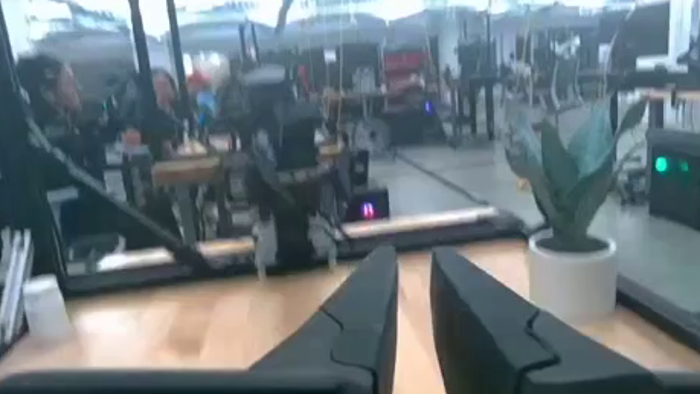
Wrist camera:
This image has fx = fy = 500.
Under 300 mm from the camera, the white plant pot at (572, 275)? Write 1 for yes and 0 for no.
0
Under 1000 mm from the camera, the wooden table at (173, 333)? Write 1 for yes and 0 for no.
1
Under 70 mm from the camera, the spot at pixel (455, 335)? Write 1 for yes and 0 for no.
0
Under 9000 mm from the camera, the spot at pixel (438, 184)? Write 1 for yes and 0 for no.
1
